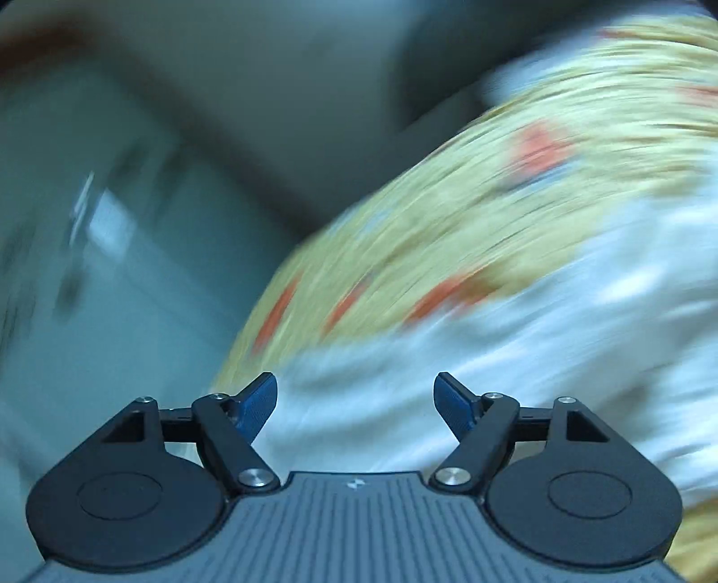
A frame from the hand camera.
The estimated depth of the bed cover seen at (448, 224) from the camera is 16 inches.
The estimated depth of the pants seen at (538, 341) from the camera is 8 inches.
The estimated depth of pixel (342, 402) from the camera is 13 inches.
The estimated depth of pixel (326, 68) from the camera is 45 inches.
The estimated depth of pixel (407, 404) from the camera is 11 inches.
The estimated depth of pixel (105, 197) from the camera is 38 inches.
